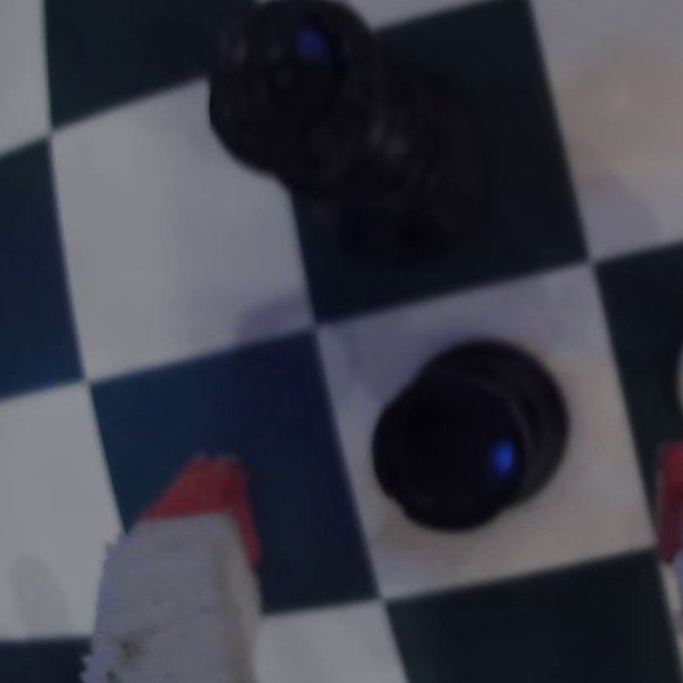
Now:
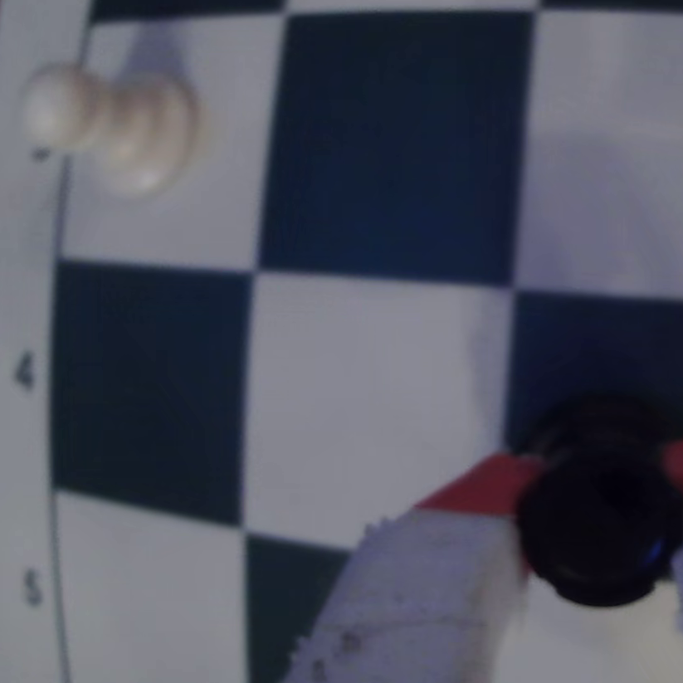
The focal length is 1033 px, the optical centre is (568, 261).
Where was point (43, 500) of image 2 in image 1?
out of view
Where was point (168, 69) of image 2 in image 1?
out of view
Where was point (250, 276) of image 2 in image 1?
out of view
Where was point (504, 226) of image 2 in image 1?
out of view
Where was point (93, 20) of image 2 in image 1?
out of view
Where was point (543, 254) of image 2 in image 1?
out of view
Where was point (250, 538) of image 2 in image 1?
out of view
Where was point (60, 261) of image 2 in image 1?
out of view
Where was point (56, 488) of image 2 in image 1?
out of view
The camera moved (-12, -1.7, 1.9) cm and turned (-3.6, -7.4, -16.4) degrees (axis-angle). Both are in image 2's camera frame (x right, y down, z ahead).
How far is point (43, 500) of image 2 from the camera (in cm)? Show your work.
Same point in image 1: out of view, so can't triangulate
Depth by eye ≈ 14.2 cm
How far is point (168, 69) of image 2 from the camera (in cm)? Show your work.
Same point in image 1: out of view, so can't triangulate
Depth by eye ≈ 14.2 cm
